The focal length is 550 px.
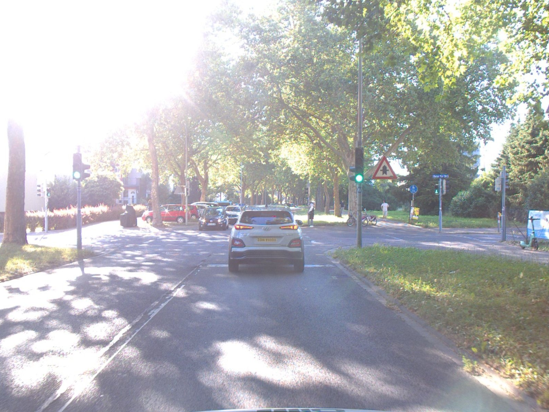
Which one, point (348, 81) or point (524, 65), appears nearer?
point (524, 65)

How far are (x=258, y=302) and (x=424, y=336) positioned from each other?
2.99 meters

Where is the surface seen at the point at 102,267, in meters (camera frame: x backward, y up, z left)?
(-14.33, -1.52, 4.47)

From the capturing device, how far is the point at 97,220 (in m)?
46.0

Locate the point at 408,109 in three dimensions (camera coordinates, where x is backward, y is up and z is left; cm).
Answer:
(-3348, 559, -809)

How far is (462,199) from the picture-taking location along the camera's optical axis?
196ft

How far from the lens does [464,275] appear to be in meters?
10.5

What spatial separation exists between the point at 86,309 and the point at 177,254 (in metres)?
9.75

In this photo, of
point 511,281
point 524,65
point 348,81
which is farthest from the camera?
point 348,81

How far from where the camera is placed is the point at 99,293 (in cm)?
976

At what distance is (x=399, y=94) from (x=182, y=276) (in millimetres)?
24460

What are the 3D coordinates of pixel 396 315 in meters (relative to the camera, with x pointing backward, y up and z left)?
(-7.98, -1.49, -1.75)

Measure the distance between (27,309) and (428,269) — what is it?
7465 millimetres

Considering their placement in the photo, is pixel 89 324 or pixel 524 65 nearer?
pixel 89 324

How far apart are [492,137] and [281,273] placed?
29589 millimetres

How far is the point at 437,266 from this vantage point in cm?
1195

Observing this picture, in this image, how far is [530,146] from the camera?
142 feet

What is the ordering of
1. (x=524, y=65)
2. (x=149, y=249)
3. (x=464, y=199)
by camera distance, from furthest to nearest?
(x=464, y=199) → (x=149, y=249) → (x=524, y=65)

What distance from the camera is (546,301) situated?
24.8 ft

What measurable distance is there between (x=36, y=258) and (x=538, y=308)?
12.5 m

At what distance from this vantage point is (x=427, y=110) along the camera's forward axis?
34.2 m

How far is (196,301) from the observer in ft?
29.5
